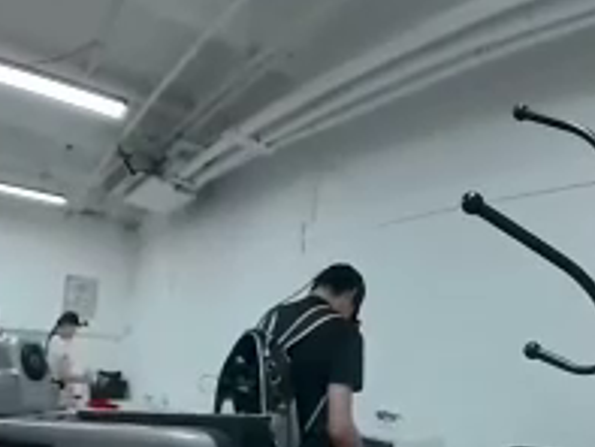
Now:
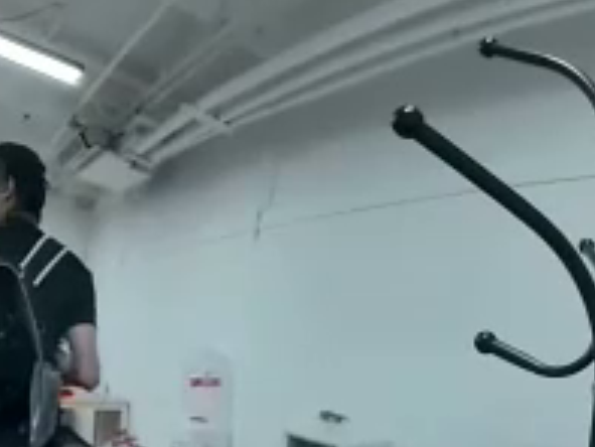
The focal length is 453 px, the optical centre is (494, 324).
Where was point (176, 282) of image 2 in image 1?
[226, 296]
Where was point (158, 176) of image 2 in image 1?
[202, 197]
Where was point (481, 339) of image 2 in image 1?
[529, 348]
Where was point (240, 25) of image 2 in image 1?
[272, 52]
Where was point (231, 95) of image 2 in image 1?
[270, 119]
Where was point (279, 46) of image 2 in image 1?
[310, 69]
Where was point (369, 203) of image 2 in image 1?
[409, 215]
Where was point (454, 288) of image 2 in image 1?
[493, 291]
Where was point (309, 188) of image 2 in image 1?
[350, 203]
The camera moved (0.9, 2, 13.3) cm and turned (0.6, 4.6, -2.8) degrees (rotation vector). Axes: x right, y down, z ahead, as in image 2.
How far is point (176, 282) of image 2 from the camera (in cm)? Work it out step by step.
In image 1: (226, 296)
Lens distortion: too large to triangulate
Depth ≈ 312.0 cm
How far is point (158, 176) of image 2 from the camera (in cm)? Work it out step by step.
In image 1: (202, 197)
Lens distortion: too large to triangulate
Depth ≈ 364.9 cm
